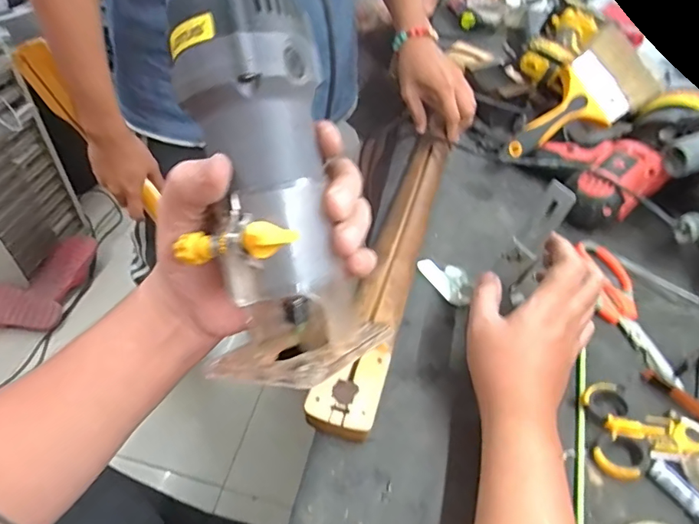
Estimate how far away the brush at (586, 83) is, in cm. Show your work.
Edges: (500, 158), (639, 56)
Actual span across the line of sight ≈ 23.0 cm
Apparent span = √((639 − 500)² + (158 − 56)²) = 172 px
Focal length ≈ 480 px
Depth = focal length × actual span / apparent span = 480 × 23.0 / 172 = 64.2 cm
